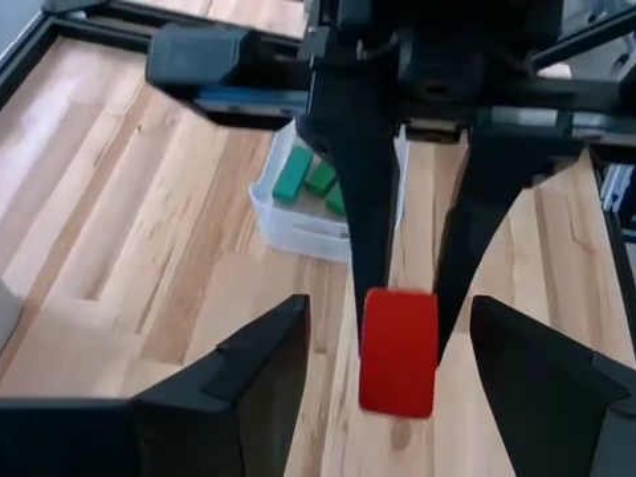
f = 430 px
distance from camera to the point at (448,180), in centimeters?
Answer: 51.6 cm
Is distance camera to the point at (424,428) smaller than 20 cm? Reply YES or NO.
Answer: NO
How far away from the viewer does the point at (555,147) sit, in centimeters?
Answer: 12.1 cm
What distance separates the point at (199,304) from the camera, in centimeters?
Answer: 41.0 cm
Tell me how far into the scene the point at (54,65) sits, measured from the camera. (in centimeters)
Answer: 54.9 cm
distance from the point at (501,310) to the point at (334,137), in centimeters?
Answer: 7.4 cm
